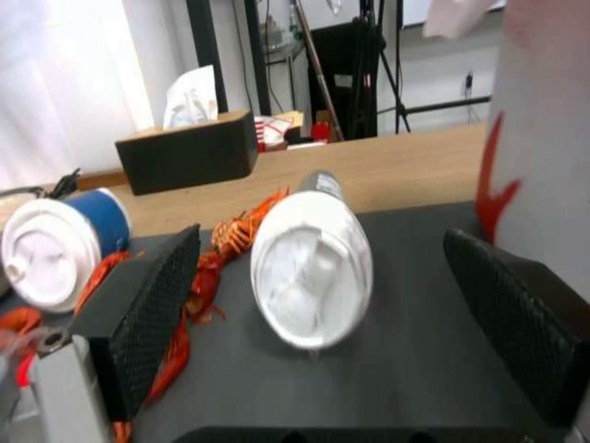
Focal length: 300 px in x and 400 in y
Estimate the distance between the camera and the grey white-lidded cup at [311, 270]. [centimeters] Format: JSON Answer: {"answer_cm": 20.1}
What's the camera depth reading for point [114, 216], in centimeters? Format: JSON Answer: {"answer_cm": 36.9}
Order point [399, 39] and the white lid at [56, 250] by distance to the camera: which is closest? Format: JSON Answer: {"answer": "white lid at [56, 250]"}
